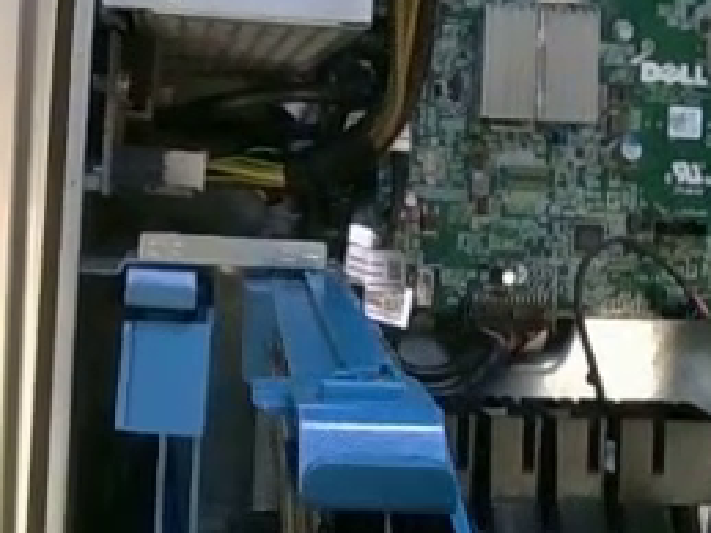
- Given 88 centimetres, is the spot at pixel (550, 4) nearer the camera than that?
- yes
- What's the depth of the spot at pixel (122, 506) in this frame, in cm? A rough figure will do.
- about 29 centimetres
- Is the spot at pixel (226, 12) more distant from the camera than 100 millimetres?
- yes
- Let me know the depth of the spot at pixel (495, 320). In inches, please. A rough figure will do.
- about 16 inches
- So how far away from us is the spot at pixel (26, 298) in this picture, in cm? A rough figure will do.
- about 40 centimetres
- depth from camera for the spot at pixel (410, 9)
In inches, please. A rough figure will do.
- about 12 inches
